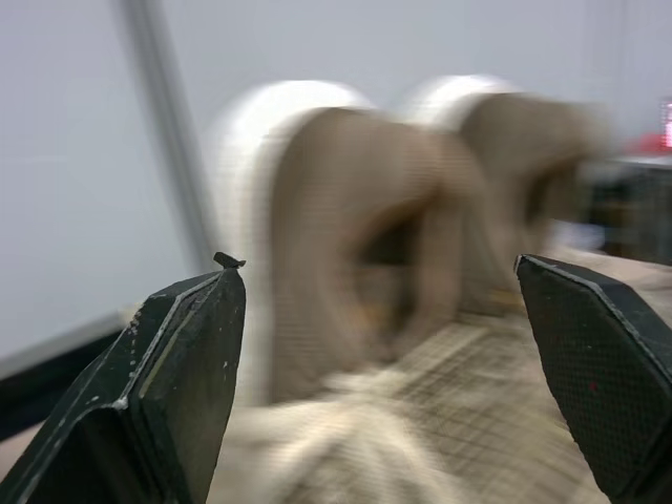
Measured from the camera, the spot at (x=604, y=395) is 6.9 centimetres away.
The distance from the camera to the spot at (x=182, y=300) is 7.2 centimetres.
Of the spot at (x=172, y=475) and the spot at (x=311, y=363), the lower depth value goes to the spot at (x=172, y=475).
Weighing the spot at (x=237, y=276) against the spot at (x=198, y=479) for camera distance, the nearer is the spot at (x=198, y=479).
The distance separating the spot at (x=237, y=276) and the spot at (x=172, y=475) is roughly 4.7 centimetres.
From where the picture was taken, the spot at (x=218, y=341) is about 8.1 centimetres away.
